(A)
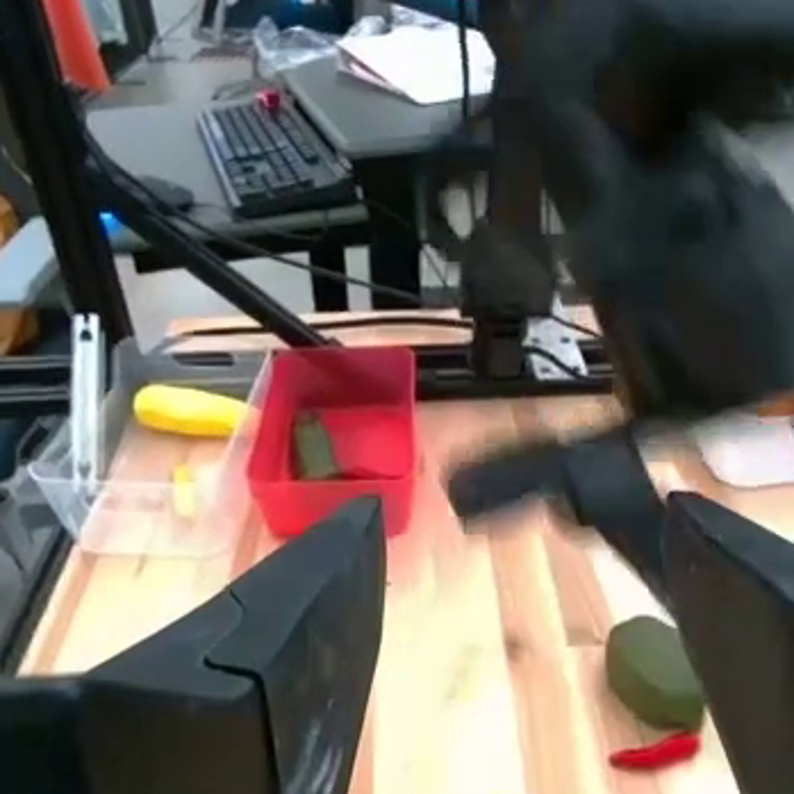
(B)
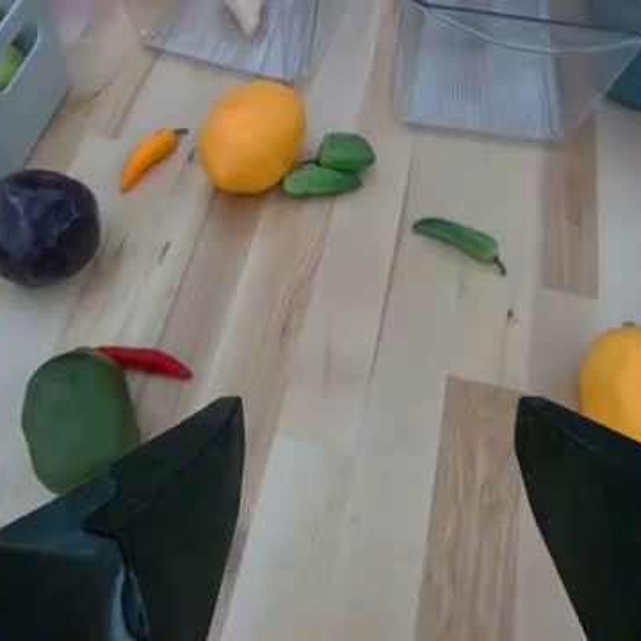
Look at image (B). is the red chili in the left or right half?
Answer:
left
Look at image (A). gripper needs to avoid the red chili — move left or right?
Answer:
left
